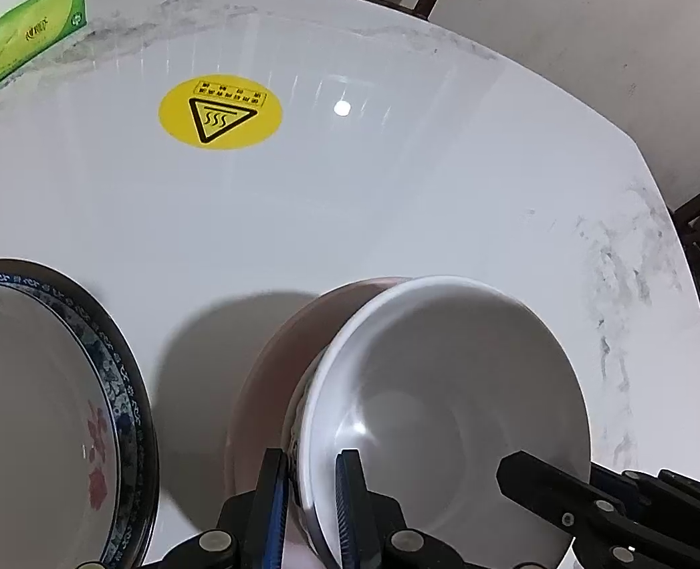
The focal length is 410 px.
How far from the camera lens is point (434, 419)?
6.57 inches

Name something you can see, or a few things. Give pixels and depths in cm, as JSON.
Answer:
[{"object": "white bowl", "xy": [449, 410], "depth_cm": 16.7}]

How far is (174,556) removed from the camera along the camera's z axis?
61mm

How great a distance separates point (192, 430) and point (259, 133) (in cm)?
21.9

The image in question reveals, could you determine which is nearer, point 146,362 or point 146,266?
point 146,362

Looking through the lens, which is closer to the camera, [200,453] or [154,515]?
[154,515]

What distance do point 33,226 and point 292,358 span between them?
0.208m

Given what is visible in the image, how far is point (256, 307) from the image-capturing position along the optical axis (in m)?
0.233

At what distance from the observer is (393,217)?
0.981ft

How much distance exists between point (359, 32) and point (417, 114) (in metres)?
0.155

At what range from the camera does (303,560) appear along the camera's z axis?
114 mm

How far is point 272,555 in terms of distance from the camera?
0.233 feet

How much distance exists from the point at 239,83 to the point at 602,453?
43.7cm

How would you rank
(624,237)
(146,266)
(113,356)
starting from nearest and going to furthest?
1. (113,356)
2. (146,266)
3. (624,237)

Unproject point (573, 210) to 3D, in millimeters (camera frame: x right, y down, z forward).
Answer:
(247, -90, 405)

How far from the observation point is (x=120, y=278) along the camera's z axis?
21.2 centimetres

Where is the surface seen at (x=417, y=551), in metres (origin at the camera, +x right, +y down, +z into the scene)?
(0.014, 0.051, 0.067)

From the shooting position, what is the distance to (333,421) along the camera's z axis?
0.144 meters
